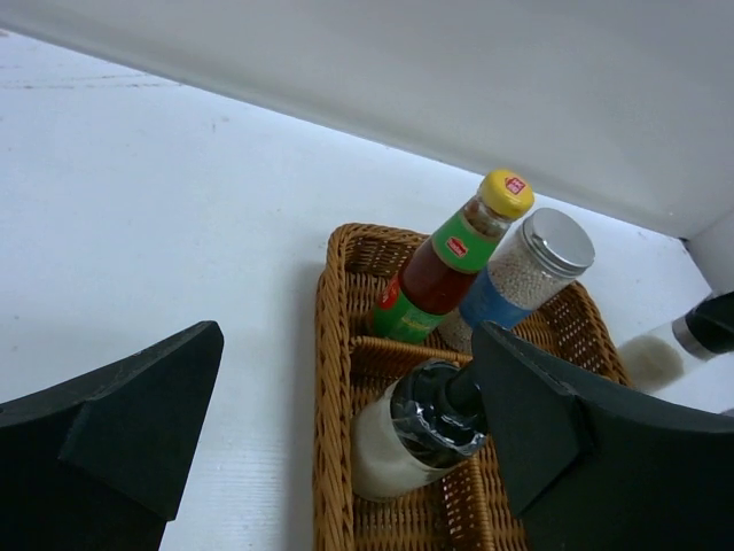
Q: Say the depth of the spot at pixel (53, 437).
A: 2.8 inches
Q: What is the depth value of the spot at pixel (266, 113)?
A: 21.8 inches
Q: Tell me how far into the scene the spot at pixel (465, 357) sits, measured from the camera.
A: 14.1 inches
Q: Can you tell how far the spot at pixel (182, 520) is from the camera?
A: 10.9 inches
